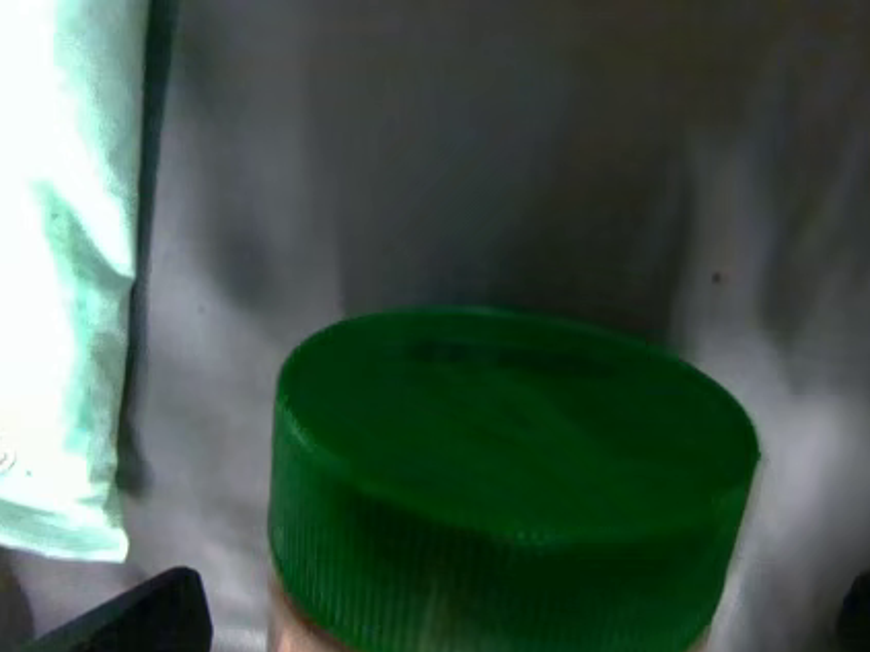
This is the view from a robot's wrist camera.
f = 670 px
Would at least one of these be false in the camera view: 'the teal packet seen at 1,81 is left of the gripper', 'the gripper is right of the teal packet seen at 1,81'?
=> no
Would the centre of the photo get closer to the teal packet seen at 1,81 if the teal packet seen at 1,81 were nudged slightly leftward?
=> no
